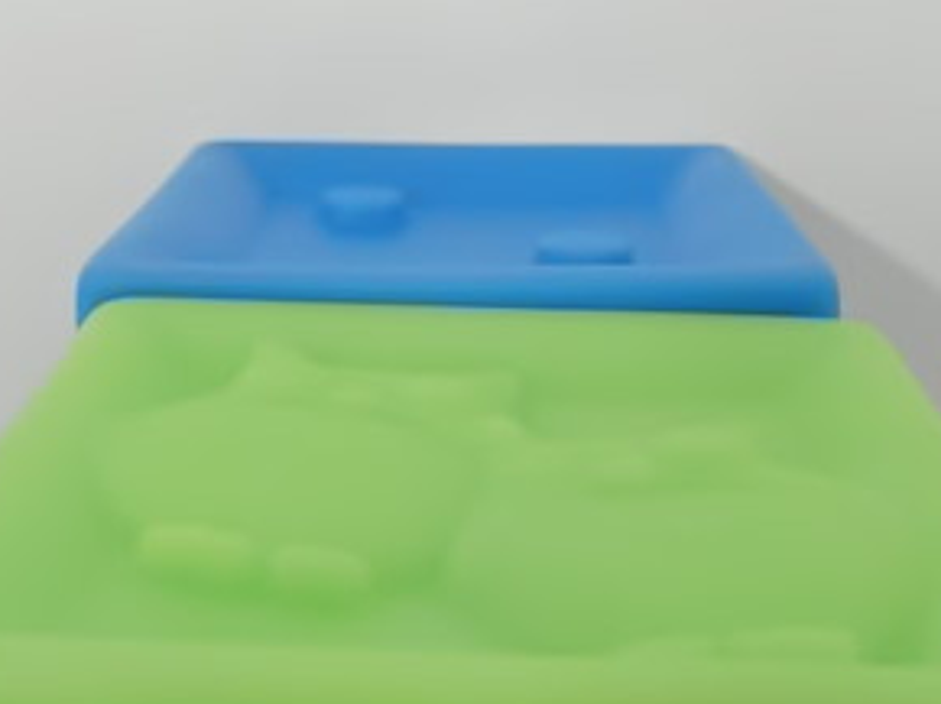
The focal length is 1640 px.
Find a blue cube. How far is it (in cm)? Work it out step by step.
Pixel: (283, 235)
Endpoints: (118, 230), (799, 230)
Apparent size = 799 - 118 = 681 px
Actual size ≈ 5.1 cm
Distance = focal length * actual size / apparent size = 1640 * 5.1 / 681 = 12.3 cm
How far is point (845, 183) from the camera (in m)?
0.163
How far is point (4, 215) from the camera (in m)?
0.163
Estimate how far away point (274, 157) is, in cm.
15.5
